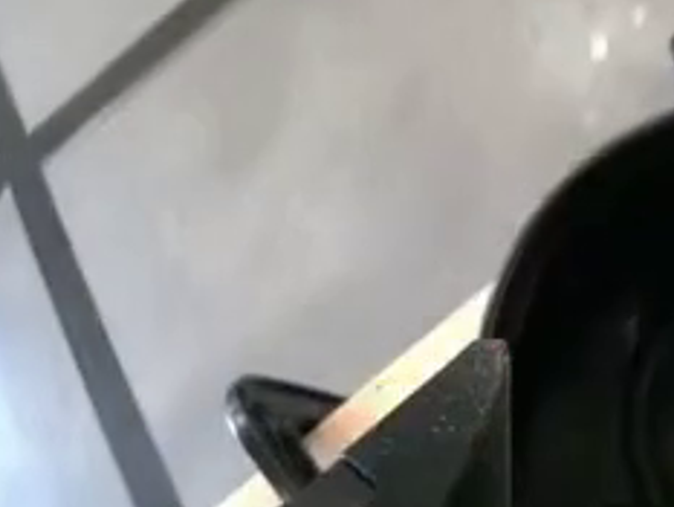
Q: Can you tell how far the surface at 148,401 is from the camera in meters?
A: 1.5
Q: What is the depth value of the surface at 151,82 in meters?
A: 1.7
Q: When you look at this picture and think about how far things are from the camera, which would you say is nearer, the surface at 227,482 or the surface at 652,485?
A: surface at 652,485
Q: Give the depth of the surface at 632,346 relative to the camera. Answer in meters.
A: 0.3
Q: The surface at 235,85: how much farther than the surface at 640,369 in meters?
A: 1.3
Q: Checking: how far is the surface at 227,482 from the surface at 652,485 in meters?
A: 1.1
